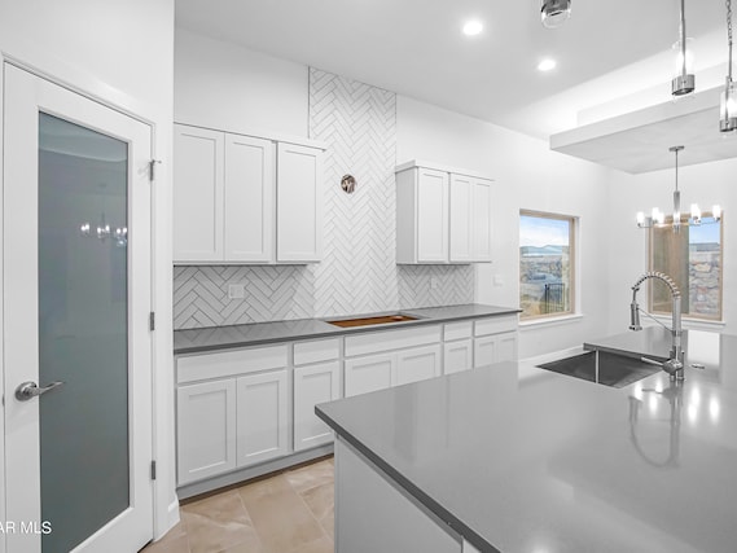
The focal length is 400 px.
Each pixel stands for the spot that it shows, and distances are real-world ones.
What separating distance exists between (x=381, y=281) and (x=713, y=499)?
314cm

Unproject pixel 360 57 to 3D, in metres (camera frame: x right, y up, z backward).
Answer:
(-0.06, 1.77, -3.24)

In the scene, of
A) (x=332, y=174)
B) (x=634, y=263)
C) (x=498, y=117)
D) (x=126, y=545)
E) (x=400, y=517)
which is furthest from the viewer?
(x=634, y=263)

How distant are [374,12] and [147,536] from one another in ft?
10.9

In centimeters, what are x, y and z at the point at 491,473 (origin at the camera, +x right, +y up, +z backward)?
(28, -45, -90)

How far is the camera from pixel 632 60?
10.5 ft

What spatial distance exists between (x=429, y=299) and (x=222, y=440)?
2.44 metres

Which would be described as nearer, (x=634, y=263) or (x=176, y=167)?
(x=176, y=167)

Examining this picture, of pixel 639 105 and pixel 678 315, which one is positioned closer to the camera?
pixel 678 315

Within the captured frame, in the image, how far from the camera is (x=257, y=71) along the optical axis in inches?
125

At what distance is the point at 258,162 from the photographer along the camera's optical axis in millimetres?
2837

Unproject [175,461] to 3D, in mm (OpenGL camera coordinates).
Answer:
(-1111, -1067, -2327)

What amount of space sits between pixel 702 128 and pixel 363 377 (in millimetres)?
2900

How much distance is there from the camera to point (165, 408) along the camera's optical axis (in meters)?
2.14

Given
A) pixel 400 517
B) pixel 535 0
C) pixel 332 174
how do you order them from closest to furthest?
pixel 400 517 → pixel 535 0 → pixel 332 174

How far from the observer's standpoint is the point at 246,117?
3.15 m

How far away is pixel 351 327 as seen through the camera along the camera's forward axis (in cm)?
324

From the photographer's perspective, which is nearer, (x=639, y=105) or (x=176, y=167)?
(x=176, y=167)

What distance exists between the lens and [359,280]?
3.71m

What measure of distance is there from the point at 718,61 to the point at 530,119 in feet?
5.51

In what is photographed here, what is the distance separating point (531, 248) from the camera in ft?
17.4

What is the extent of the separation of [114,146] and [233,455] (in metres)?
1.85

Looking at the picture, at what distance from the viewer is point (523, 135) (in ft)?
16.6
